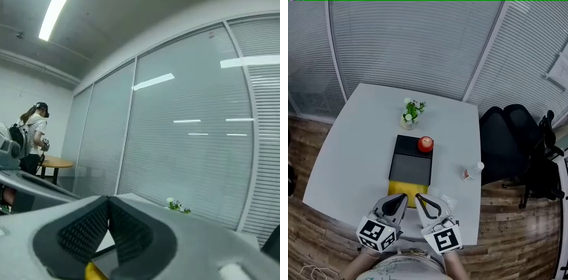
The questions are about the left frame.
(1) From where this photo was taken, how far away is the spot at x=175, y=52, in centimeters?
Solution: 108.0
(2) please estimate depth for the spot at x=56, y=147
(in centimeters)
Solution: 238.1
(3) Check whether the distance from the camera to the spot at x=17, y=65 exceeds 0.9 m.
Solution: yes
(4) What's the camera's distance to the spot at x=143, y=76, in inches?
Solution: 51.4
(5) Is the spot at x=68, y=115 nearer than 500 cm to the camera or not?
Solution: yes
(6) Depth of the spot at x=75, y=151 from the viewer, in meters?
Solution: 2.010
